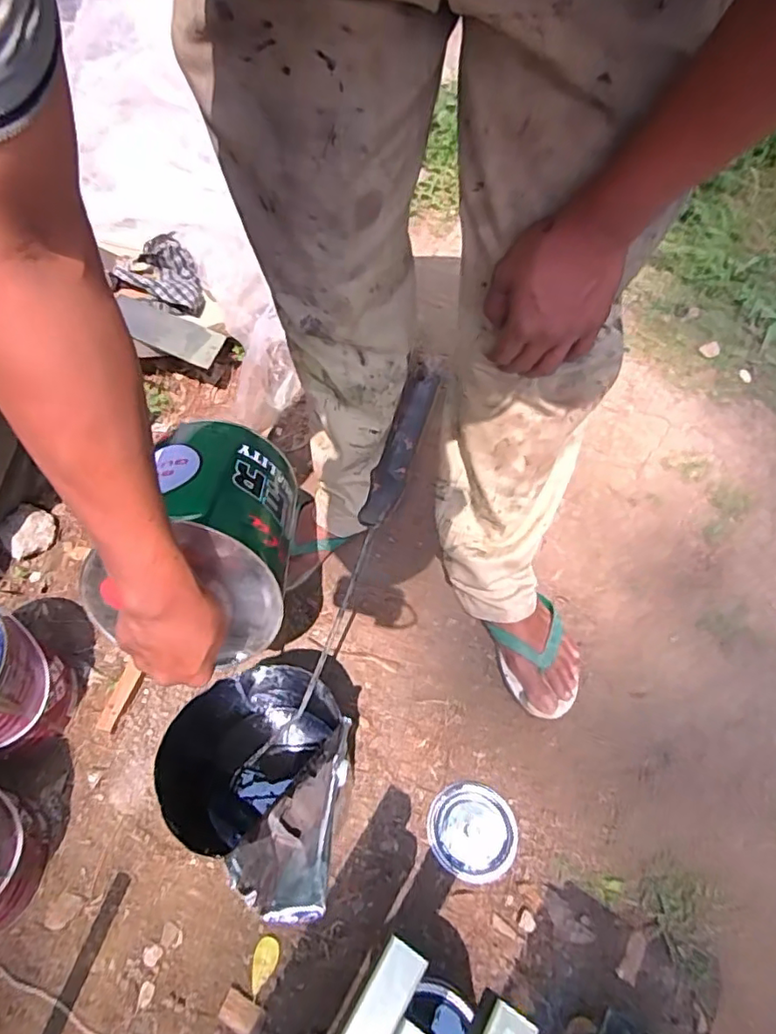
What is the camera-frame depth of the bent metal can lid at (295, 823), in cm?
52.6
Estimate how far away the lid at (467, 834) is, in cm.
71.7
